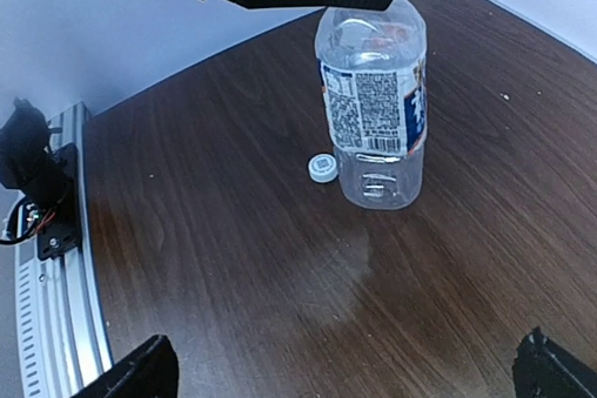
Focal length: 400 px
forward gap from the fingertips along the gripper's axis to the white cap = 12 inches
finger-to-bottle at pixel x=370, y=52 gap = 7 inches
